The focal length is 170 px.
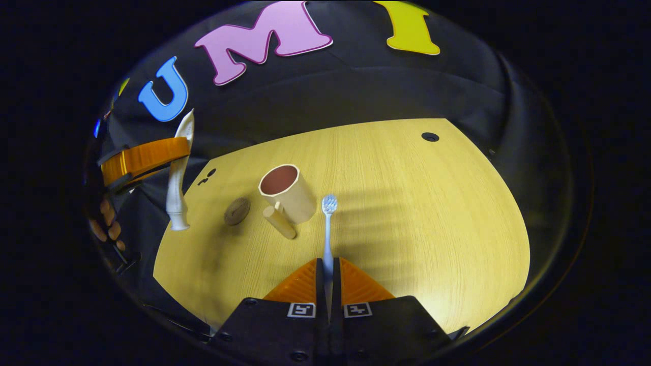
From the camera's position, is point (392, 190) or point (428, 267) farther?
point (392, 190)

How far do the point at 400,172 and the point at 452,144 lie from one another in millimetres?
230

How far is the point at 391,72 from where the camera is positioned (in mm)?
342

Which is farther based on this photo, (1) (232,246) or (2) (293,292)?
(1) (232,246)

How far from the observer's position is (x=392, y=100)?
436 millimetres

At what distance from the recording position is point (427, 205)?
271 mm

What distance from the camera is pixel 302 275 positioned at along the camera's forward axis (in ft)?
0.351

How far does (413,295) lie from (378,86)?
585 millimetres

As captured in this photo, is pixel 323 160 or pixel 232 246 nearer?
pixel 232 246

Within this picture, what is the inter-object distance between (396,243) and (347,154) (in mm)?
294

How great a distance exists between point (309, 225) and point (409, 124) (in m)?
0.491

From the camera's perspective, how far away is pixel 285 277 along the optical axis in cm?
24.6

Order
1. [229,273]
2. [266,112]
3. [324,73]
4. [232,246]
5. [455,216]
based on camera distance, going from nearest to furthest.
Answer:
[455,216]
[229,273]
[232,246]
[324,73]
[266,112]

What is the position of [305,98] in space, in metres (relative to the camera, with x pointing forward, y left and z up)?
(0.449, 0.064, 0.320)

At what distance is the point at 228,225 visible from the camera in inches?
14.55

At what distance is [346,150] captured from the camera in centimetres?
45.7

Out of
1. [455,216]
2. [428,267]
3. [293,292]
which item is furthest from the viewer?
[455,216]

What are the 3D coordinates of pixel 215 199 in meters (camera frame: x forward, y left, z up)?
(0.470, 0.377, -0.044)

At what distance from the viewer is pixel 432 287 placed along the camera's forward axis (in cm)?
16.5

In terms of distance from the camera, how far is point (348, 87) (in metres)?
0.410

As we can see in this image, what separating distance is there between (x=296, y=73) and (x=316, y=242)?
49.8 centimetres

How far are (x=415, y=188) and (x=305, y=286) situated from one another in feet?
0.990

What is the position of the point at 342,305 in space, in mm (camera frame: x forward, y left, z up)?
(67, -9, -74)
